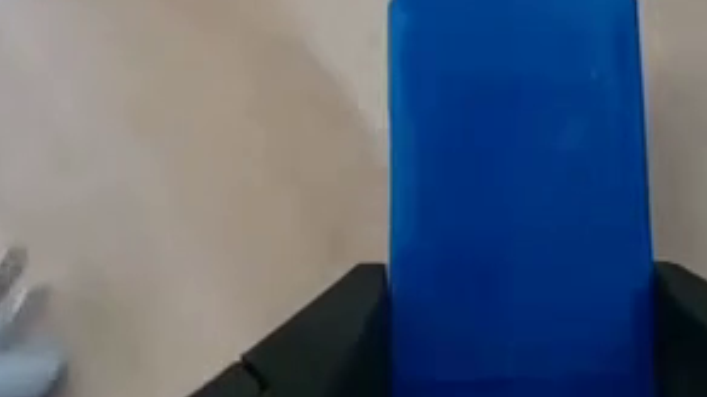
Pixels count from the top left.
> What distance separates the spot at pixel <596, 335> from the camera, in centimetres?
9.7 cm
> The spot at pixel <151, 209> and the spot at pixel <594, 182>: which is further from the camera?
The spot at pixel <151, 209>
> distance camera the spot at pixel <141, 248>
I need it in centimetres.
18.9 cm
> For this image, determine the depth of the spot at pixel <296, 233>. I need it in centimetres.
16.7 cm
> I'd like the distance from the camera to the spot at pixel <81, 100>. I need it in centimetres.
21.1 cm
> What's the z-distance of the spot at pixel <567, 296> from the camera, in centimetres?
9.8 cm
